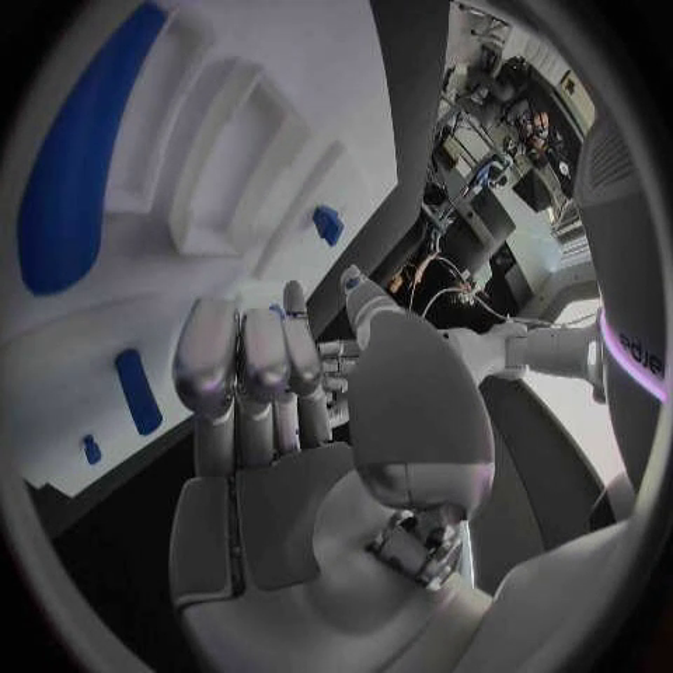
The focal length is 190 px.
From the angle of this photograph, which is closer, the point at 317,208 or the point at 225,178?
the point at 225,178

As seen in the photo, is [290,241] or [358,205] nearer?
[290,241]

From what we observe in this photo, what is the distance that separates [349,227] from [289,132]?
0.153 m

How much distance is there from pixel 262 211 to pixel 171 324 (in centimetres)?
8.8

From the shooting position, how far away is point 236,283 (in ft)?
0.458

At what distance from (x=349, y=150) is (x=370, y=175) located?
55mm

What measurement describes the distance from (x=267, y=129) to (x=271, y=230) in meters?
0.063

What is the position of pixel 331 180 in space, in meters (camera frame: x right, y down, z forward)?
(0.000, -0.095, 0.126)

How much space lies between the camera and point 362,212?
0.702 feet

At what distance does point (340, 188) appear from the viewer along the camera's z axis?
0.465ft

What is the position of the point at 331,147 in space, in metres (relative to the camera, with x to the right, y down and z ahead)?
(0.000, -0.101, 0.104)

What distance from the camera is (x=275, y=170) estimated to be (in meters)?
0.090

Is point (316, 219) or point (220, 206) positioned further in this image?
point (316, 219)

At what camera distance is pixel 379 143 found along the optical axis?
13.1 centimetres

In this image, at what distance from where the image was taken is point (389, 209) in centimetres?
28.8

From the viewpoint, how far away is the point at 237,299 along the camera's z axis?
0.150 meters

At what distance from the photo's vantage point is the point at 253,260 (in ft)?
0.448

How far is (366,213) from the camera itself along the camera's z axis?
0.230 meters

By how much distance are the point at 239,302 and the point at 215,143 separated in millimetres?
110

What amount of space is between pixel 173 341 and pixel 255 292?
81 mm

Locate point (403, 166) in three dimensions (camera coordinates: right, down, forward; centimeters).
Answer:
(9.4, -17.7, 19.9)

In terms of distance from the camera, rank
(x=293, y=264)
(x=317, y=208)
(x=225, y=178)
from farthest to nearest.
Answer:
(x=293, y=264) > (x=317, y=208) > (x=225, y=178)

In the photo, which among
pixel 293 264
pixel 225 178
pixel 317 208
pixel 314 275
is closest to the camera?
pixel 225 178
